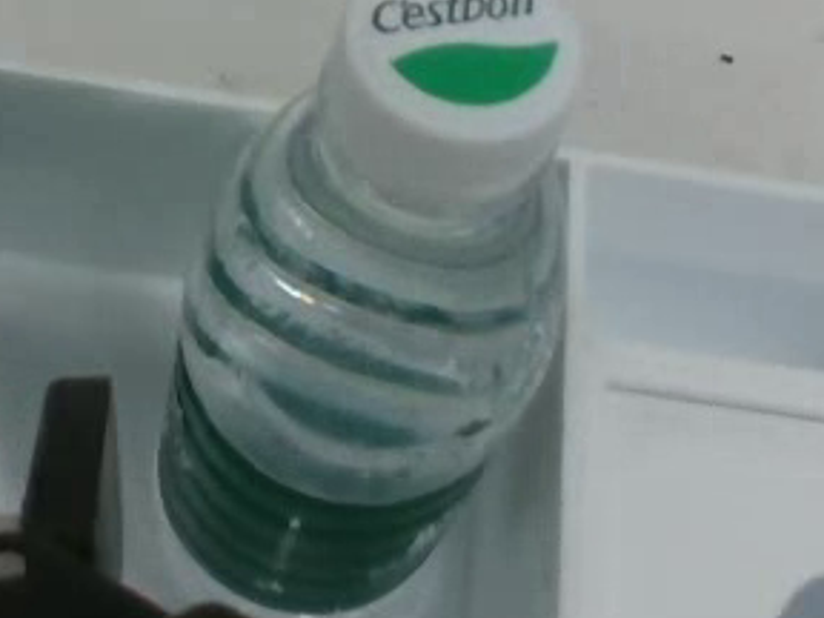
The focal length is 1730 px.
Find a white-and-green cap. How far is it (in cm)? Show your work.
Position in the image: (447, 87)
Opposite edges: (339, 42), (564, 117)
Apparent span = √((564 - 339)² + (117 - 42)²) = 237 px
Real span ≈ 2.8 cm
Distance = focal length · real span / apparent span = 1730 · 2.8 / 237 = 20.4 cm
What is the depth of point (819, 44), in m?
0.459
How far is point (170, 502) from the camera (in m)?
0.325
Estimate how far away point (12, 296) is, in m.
0.380
